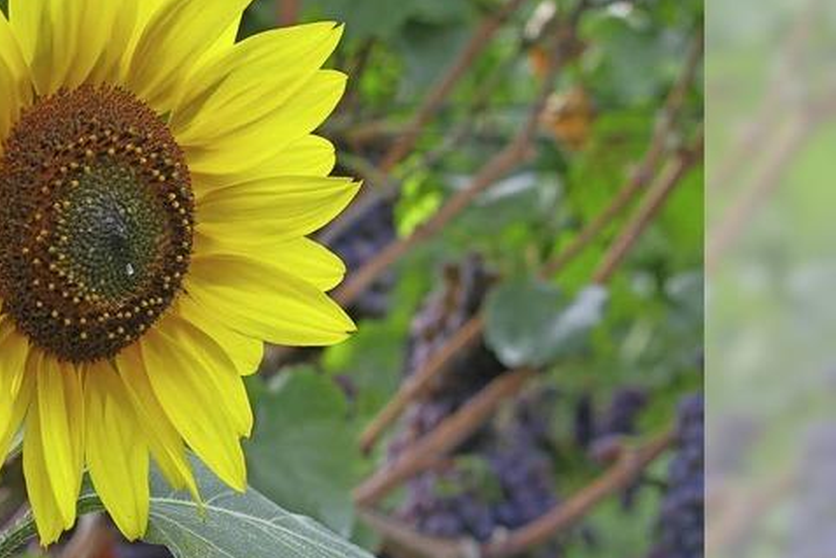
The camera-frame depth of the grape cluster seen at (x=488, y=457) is 147 cm.
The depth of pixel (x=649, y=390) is 178 cm.
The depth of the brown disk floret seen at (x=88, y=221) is 67 cm.
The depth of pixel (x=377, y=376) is 156 cm.
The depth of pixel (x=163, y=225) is 69 cm.
